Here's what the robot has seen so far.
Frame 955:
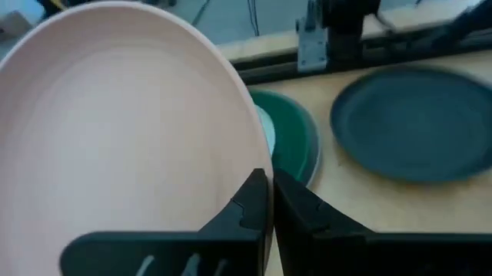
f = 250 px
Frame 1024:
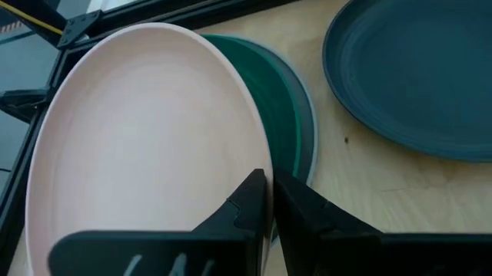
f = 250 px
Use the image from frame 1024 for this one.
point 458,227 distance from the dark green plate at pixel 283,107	0.146 m.
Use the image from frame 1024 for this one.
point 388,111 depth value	0.200 m.
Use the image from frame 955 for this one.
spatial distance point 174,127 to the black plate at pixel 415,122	0.329 m.
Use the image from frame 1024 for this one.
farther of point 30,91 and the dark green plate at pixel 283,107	Point 30,91.
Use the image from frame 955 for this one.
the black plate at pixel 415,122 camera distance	0.330 m.
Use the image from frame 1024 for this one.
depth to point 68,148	0.175 m.
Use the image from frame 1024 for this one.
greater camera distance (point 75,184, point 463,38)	Point 463,38.
